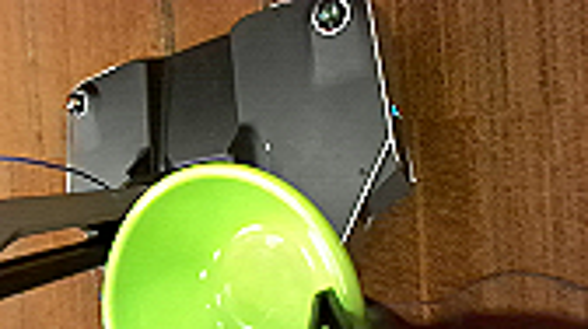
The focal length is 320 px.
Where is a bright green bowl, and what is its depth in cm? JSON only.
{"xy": [229, 250], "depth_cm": 16.6}
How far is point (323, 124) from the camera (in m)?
0.457
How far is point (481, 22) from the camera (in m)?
0.642
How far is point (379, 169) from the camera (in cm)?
42.0
